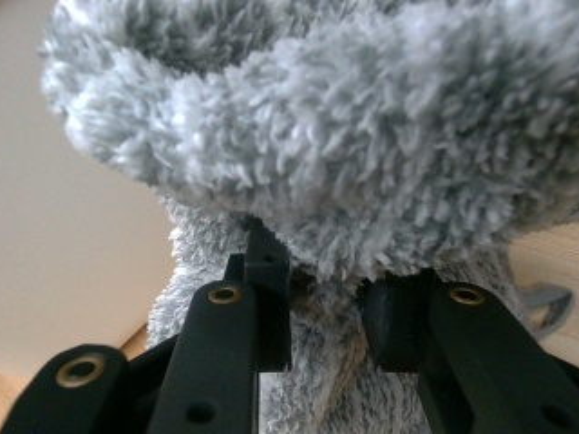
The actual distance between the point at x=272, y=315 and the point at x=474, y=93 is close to 5.3 cm.
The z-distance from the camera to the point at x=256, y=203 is 6.7 cm.
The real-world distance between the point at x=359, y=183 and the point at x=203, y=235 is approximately 4.4 cm.
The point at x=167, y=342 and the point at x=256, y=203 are 3.1 cm apart.
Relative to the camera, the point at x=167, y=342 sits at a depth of 7.3 cm.
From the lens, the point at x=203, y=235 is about 9.3 cm away.
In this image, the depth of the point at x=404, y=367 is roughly 7.9 cm.
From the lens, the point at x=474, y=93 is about 5.7 cm away.
